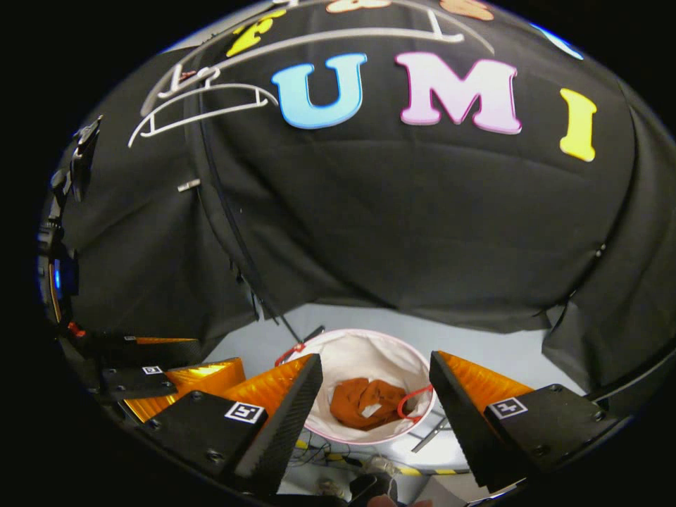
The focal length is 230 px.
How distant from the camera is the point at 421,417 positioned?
0.978ft

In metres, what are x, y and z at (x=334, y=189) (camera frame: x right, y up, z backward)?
(-0.015, 0.248, -0.749)

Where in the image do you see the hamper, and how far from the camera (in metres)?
(370, 348), 0.520 metres

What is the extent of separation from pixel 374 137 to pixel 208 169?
71.8 cm

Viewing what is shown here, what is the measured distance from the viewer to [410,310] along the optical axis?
0.990m

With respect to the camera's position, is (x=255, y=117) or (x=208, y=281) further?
(x=208, y=281)

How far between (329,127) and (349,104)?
0.363 ft

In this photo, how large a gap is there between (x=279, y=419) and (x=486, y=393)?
0.097 metres

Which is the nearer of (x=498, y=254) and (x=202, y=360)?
(x=498, y=254)

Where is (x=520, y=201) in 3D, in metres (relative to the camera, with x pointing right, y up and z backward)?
(0.561, 0.197, -0.519)

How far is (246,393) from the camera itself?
0.089 metres

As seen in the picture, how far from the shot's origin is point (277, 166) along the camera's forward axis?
76.6 cm

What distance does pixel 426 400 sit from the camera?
341 mm

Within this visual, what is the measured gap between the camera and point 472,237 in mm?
667

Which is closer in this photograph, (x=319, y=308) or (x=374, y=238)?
(x=374, y=238)

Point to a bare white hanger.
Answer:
[201, 105]

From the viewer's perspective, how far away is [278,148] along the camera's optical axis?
0.717 meters

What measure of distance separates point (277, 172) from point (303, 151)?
5.76 inches

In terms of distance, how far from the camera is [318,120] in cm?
59.0
